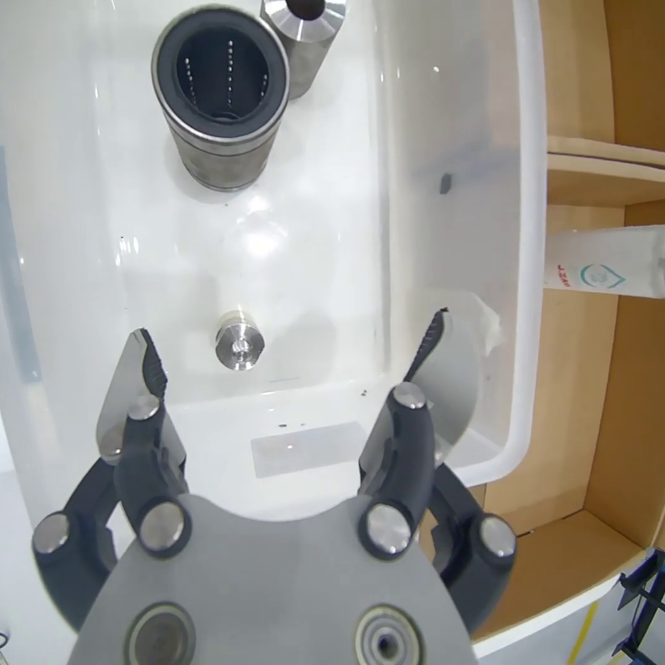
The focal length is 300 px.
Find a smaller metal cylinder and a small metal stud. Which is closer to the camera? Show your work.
Smaller metal cylinder: at (303, 38), depth: about 12.7 cm
Small metal stud: at (240, 347), depth: about 15.0 cm
Depths: 12.7 < 15.0
Answer: smaller metal cylinder
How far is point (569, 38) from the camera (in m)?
0.201
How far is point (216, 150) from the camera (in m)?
0.117
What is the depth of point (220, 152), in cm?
11.8
